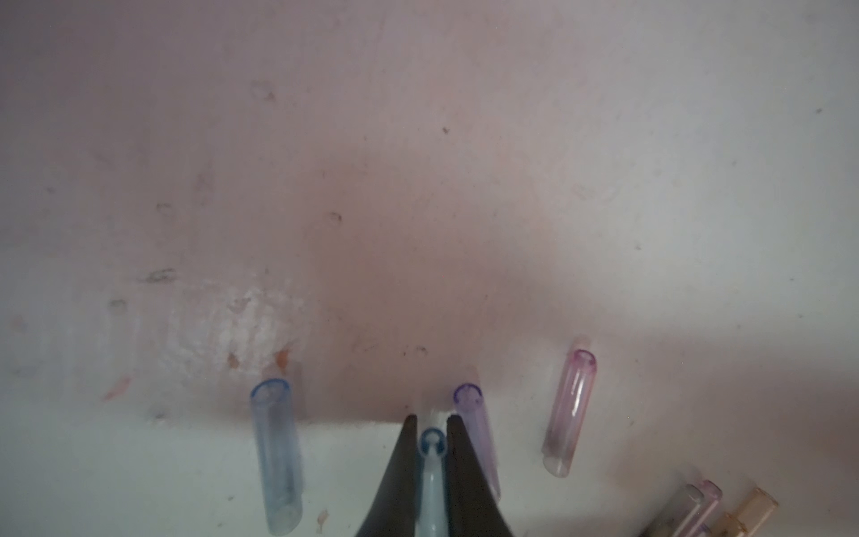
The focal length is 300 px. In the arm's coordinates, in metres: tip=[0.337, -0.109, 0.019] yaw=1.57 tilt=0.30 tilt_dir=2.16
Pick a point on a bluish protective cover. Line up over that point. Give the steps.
Bluish protective cover: at (433, 448)
Spot straight below the gripper: (431, 433)
Error right in the image ≈ 0.000 m
Error up in the image ≈ -0.003 m
Image right, in the arm's axes = (cos(yaw), sin(yaw)) = (cos(1.57), sin(1.57)) = (0.001, 1.000)
Image up, in the arm's axes = (-sin(yaw), cos(yaw)) = (-1.000, 0.001)
Move = error right * image right + error up * image up = 0.000 * (0.001, 1.000) + (-0.003) * (-1.000, 0.001) = (0.003, 0.000) m
Target = tip + move = (0.337, -0.109) + (0.003, 0.000) = (0.340, -0.109) m
Length of the move = sqrt(0.003^2 + 0.000^2) = 0.003 m
Lined up already (within 0.02 m)? 0.003 < 0.02, so yes
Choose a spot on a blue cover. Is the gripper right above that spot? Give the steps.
Blue cover: at (275, 456)
Spot straight below the gripper: (431, 433)
Error right in the image ≈ -0.048 m
Error up in the image ≈ -0.005 m
Image right, in the arm's axes = (cos(yaw), sin(yaw)) = (cos(1.57), sin(1.57)) = (0.001, 1.000)
Image up, in the arm's axes = (-sin(yaw), cos(yaw)) = (-1.000, 0.001)
Move = error right * image right + error up * image up = -0.048 * (0.001, 1.000) + (-0.005) * (-1.000, 0.001) = (0.005, -0.048) m
Target = tip + move = (0.337, -0.109) + (0.005, -0.048) = (0.342, -0.157) m
Length of the move = sqrt(0.005^2 + (-0.048)^2) = 0.048 m
Lined up (within 0.02 m)? 0.048 >= 0.02, so no
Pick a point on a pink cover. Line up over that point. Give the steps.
Pink cover: at (571, 411)
Spot straight below the gripper: (431, 433)
Error right in the image ≈ 0.057 m
Error up in the image ≈ -0.010 m (measured in the arm's xy plane; from this camera angle, the point appears above the landing spot)
Image right, in the arm's axes = (cos(yaw), sin(yaw)) = (cos(1.57), sin(1.57)) = (0.001, 1.000)
Image up, in the arm's axes = (-sin(yaw), cos(yaw)) = (-1.000, 0.001)
Move = error right * image right + error up * image up = 0.057 * (0.001, 1.000) + (-0.010) * (-1.000, 0.001) = (0.010, 0.057) m
Target = tip + move = (0.337, -0.109) + (0.010, 0.057) = (0.347, -0.052) m
Length of the move = sqrt(0.010^2 + 0.057^2) = 0.058 m
Lined up already (within 0.02 m)? 0.058 >= 0.02, so no
